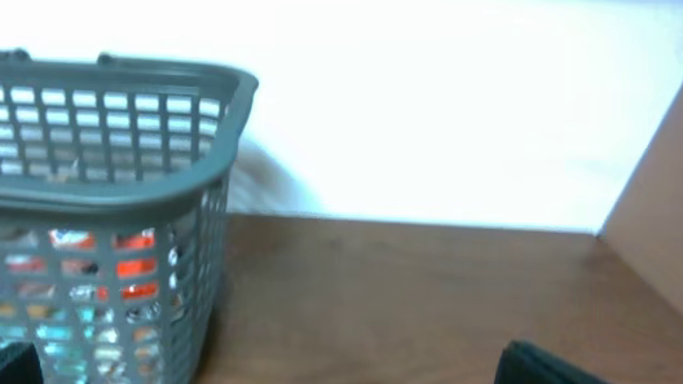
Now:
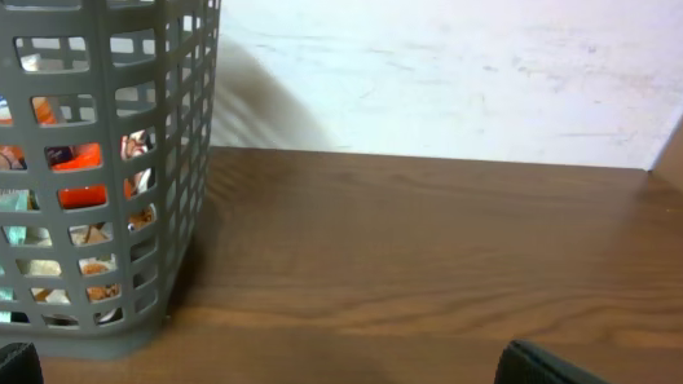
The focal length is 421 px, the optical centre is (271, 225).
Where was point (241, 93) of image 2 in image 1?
[248, 170]
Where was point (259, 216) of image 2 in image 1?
[262, 286]
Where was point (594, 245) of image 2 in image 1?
[537, 312]
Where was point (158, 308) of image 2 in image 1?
[187, 382]
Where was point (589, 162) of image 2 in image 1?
[547, 226]
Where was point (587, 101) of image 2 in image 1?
[542, 178]
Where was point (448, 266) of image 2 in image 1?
[414, 335]
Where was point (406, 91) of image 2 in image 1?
[388, 170]
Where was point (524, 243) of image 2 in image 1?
[479, 312]
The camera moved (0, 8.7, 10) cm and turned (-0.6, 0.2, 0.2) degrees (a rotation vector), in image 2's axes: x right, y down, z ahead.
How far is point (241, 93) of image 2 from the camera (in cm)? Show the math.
Match in image 1: (248, 170)
Lens distortion: small
Without the rotation = (248, 170) rotated by (0.6, -0.2, -0.2) degrees = (246, 166)
Shift in y = 166 - 93 = 73 px
Pixels from centre = 166 - 225 = -59 px
Depth = (focal length * move down - pixels from centre * move ahead) / shift = (421 * 8.7 - (-59) * 10) / 73 = (3662.7 - (-590)) / 73 = 4252.7 / 73 = 58.3 cm
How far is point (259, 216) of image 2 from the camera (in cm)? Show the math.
Match in image 1: (262, 286)
Lens distortion: small
Without the rotation = (262, 286) rotated by (0.6, -0.2, -0.2) degrees = (261, 282)
Shift in y = 282 - 216 = 66 px
Pixels from centre = 282 - 225 = 57 px
Depth = (focal length * move down - pixels from centre * move ahead) / shift = (421 * 8.7 - 57 * 10) / 66 = (3662.7 - 570) / 66 = 3092.7 / 66 = 46.9 cm
